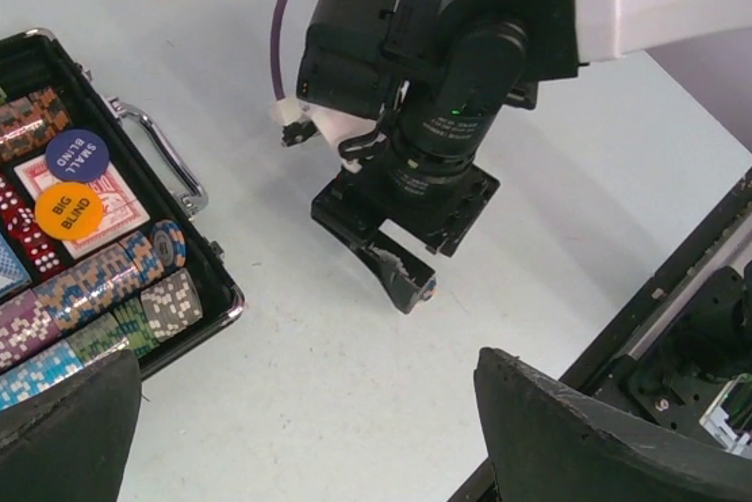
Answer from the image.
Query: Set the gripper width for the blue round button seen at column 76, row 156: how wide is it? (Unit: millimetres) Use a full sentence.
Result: To grasp the blue round button seen at column 76, row 156, the gripper must open about 48 millimetres.
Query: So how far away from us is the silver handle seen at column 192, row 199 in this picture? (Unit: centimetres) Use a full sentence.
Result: The estimated depth of the silver handle seen at column 192, row 199 from the camera is 47.9 centimetres.
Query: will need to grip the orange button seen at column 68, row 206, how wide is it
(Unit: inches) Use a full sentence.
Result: From the image, the width of the orange button seen at column 68, row 206 is estimated at 1.9 inches.
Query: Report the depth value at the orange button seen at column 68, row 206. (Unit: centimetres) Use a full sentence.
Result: Measured from the camera, the orange button seen at column 68, row 206 is 43.9 centimetres away.
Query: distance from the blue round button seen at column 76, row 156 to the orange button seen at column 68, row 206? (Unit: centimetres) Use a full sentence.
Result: In the real scene, the blue round button seen at column 76, row 156 and the orange button seen at column 68, row 206 are separated by 4.4 centimetres, point to point.
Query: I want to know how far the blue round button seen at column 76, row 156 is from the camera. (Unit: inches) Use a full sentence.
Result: Looking through the camera, the blue round button seen at column 76, row 156 is about 17.9 inches away.
